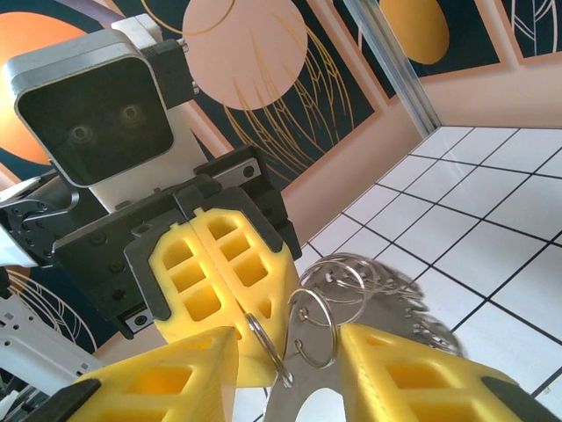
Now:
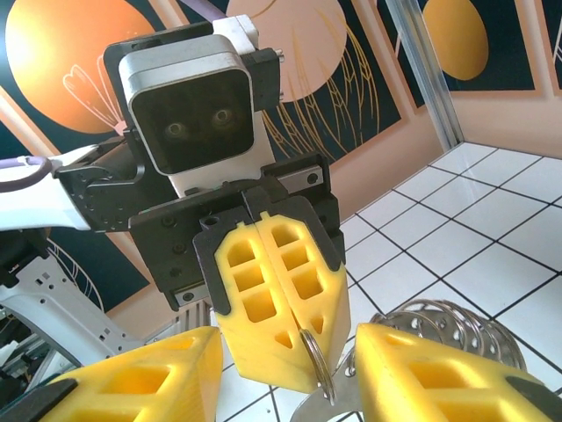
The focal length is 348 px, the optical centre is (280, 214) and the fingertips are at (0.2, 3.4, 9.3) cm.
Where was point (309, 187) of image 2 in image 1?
[247, 181]
